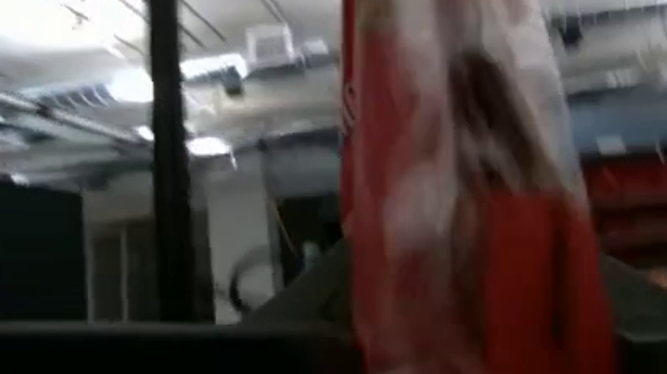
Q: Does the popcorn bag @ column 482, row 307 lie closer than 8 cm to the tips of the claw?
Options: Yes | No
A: Yes
